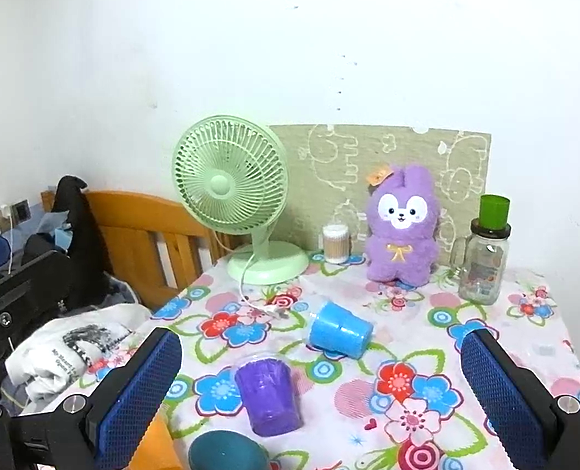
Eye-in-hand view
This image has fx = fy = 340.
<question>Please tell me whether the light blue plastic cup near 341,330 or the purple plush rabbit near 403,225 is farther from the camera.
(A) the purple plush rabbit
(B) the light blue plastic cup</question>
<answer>(A) the purple plush rabbit</answer>
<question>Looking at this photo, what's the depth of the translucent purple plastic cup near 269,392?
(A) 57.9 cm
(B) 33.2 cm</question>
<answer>(B) 33.2 cm</answer>
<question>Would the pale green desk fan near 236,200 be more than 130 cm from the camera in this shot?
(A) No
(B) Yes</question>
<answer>(A) No</answer>
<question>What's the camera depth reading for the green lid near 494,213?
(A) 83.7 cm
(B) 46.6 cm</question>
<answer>(B) 46.6 cm</answer>
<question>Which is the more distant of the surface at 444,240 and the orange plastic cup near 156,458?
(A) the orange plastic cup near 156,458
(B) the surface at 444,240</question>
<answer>(B) the surface at 444,240</answer>
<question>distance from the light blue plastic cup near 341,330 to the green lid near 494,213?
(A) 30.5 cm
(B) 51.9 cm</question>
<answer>(A) 30.5 cm</answer>
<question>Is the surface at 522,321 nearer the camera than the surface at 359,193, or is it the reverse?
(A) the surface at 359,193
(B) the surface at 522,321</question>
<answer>(B) the surface at 522,321</answer>
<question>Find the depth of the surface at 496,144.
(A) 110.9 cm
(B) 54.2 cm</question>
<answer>(B) 54.2 cm</answer>
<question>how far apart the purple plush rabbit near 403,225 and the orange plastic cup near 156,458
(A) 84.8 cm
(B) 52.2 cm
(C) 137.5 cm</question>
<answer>(B) 52.2 cm</answer>
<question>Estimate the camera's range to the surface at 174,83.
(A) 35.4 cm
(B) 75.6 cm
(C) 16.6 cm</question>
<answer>(B) 75.6 cm</answer>
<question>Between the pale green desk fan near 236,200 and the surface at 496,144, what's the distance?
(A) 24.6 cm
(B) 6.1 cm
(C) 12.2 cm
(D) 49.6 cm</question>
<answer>(D) 49.6 cm</answer>
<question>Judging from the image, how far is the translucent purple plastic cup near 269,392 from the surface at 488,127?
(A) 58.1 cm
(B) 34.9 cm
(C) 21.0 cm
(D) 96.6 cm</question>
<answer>(A) 58.1 cm</answer>
